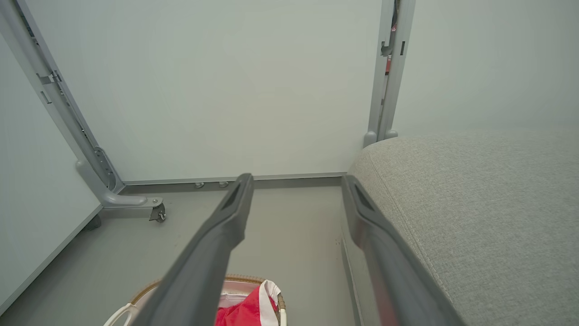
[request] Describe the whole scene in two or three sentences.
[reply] Two dark gripper fingers point into a room with a plain grey floor and large white panels in grey metal frames. A piece of light grey upholstered furniture fills the right side. At the bottom, a basket with a tan rim holds red and white fabric.
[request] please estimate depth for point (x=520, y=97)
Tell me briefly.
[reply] 65.1 cm from the camera.
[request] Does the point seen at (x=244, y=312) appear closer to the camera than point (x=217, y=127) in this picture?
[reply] Yes.
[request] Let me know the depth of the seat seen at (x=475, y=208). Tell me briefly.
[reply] Estimated at 26.5 cm.
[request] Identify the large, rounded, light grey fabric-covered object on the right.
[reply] It is a piece of upholstered furniture, such as a sofa or ottoman.
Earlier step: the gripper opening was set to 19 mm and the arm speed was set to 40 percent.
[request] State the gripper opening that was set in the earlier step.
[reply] 19 mm
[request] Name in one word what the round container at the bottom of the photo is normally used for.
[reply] Storage
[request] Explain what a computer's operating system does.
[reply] It manages the computer's hardware and lets other programs run on it.
